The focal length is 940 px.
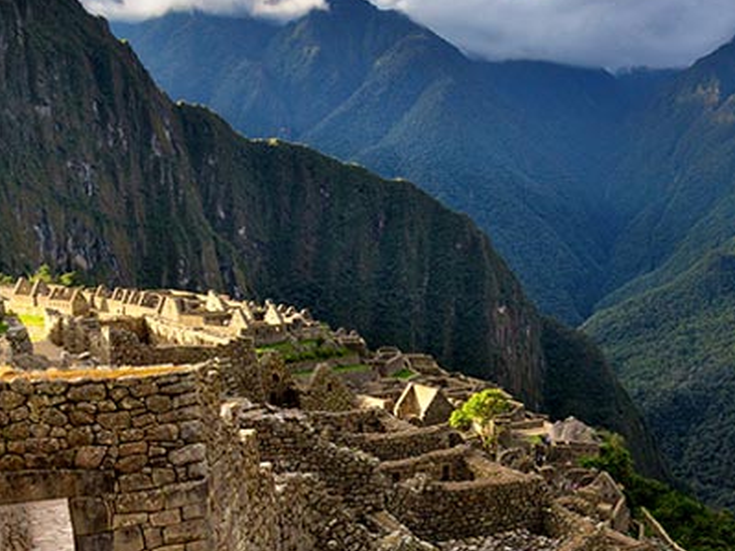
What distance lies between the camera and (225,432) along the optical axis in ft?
29.3

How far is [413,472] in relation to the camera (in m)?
16.8

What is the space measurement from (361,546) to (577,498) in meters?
11.1

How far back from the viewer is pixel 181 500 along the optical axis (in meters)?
7.65

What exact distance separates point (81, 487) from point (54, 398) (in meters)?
0.68

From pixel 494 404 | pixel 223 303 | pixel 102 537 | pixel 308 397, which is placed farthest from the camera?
pixel 223 303

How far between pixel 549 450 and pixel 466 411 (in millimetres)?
3981

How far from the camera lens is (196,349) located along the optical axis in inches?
978

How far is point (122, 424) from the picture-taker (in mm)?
7608

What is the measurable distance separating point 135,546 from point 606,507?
1765 centimetres

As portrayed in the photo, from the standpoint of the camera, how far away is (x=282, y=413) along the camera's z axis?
51.0 feet

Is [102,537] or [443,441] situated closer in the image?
[102,537]

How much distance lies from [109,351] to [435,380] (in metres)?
23.2

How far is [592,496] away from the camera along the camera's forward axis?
23369 millimetres

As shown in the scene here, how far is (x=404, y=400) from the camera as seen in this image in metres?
33.1

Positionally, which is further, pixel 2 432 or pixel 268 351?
pixel 268 351

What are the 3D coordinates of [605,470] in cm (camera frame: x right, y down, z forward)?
(854, 703, 3252)

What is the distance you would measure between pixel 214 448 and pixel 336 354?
39986 mm

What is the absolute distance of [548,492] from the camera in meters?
17.4

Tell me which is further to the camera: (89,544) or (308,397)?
(308,397)

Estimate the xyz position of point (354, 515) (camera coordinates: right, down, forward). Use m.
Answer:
(-0.09, 3.38, 13.48)

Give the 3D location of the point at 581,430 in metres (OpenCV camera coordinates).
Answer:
(9.44, 6.82, 40.16)

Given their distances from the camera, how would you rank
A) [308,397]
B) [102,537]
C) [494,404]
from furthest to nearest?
1. [494,404]
2. [308,397]
3. [102,537]
